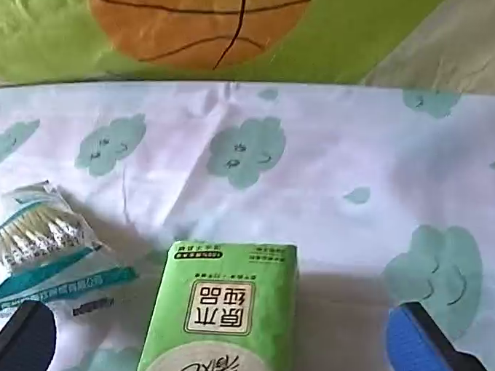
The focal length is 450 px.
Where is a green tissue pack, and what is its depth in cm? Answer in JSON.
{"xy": [215, 356], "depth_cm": 13.2}
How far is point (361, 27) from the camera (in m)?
0.269
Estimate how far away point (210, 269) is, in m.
0.160
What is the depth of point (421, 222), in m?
0.195
